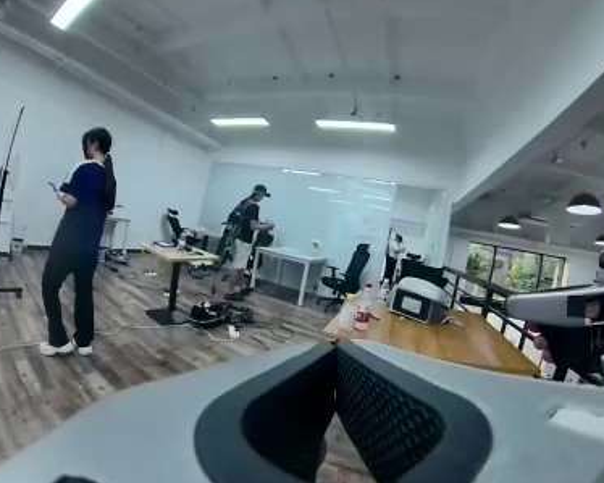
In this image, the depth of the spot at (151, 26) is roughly 2.76 metres.
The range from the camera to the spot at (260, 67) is 3.63 metres.
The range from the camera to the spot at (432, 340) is 1.11 metres.
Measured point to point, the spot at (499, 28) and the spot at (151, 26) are 4.90 metres apart.
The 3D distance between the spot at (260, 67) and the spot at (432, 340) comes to 4.56 metres.
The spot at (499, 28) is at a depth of 1.57 metres.
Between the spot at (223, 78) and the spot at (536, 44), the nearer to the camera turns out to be the spot at (536, 44).
